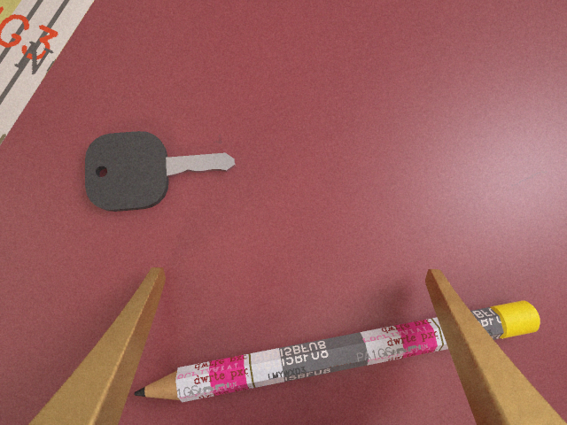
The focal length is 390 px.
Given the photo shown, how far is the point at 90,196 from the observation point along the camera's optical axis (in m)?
0.133

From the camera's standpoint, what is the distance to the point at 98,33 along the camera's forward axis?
0.484ft

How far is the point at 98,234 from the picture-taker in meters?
0.134

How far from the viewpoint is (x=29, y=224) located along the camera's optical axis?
134 millimetres

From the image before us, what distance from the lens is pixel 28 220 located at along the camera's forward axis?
0.134 m

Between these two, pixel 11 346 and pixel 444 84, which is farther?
pixel 444 84

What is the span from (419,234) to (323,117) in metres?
0.055

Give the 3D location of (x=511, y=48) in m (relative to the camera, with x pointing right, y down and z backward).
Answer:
(0.089, -0.064, -0.153)

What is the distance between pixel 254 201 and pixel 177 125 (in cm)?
4.0

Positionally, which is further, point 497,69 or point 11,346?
point 497,69

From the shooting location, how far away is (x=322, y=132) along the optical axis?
0.144 meters

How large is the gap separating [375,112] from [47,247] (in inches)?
4.93

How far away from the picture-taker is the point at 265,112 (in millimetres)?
144

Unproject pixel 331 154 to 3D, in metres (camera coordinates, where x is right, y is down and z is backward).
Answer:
(0.018, -0.021, -0.143)

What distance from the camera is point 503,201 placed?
14.2 cm

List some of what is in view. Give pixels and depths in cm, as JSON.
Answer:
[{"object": "pencil", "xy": [331, 355], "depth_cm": 12.1}, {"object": "key", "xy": [138, 170], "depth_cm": 13.5}]

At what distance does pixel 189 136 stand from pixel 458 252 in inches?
4.12
